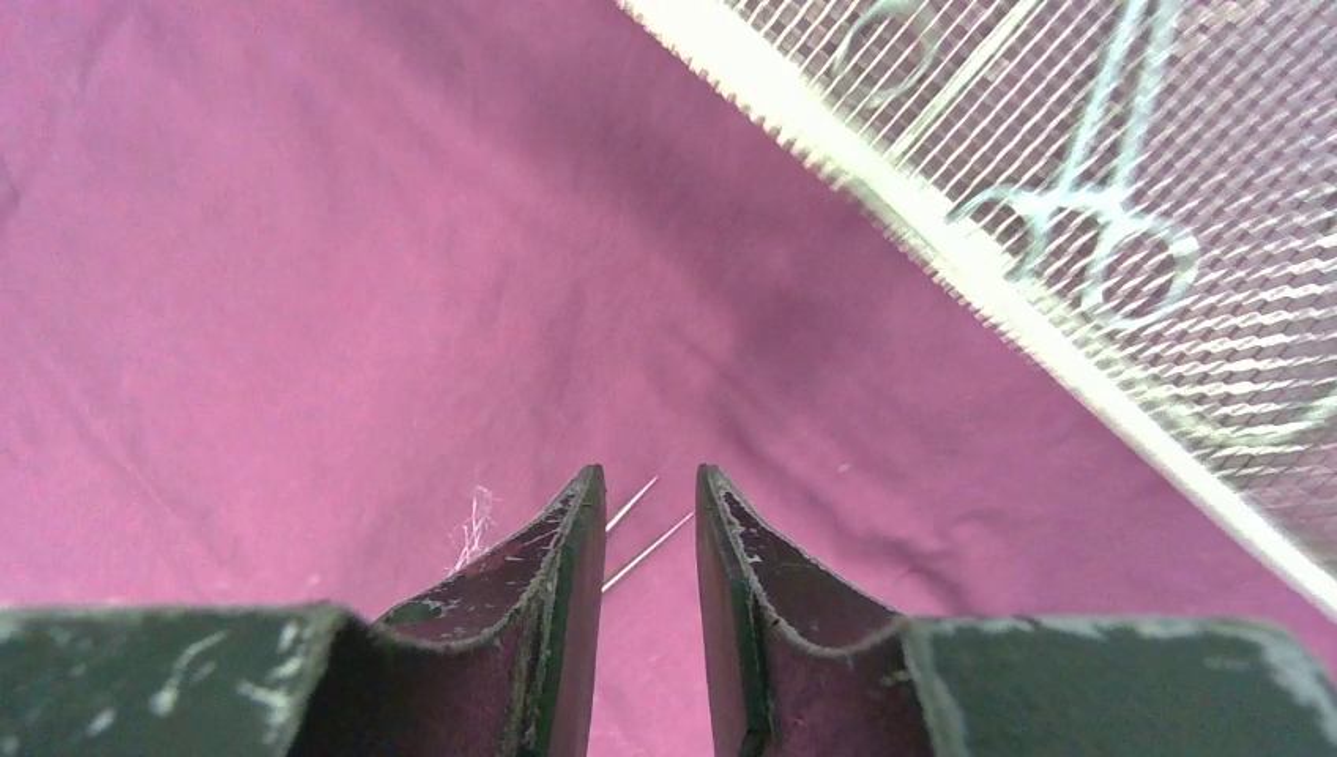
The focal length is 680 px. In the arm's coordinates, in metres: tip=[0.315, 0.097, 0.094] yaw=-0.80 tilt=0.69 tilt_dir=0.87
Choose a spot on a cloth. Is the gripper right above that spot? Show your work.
Cloth: at (420, 259)
Going straight down, the gripper lands at: (673, 400)
Gap right in the image: about -0.084 m
Gap up in the image: about 0.045 m
Image right, in the arm's axes = (cos(yaw), sin(yaw)) = (cos(-0.80), sin(-0.80)) = (0.697, -0.717)
Image up, in the arm's axes = (-sin(yaw), cos(yaw)) = (0.717, 0.697)
Move = gap right * image right + gap up * image up = -0.084 * (0.697, -0.717) + 0.045 * (0.717, 0.697) = (-0.026, 0.092) m
Target = tip + move = (0.315, 0.097) + (-0.026, 0.092) = (0.289, 0.189) m
Distance to move = sqrt((-0.026)^2 + 0.092^2) = 0.096 m
Lined up (within 0.02 m)? 0.096 >= 0.02, so no
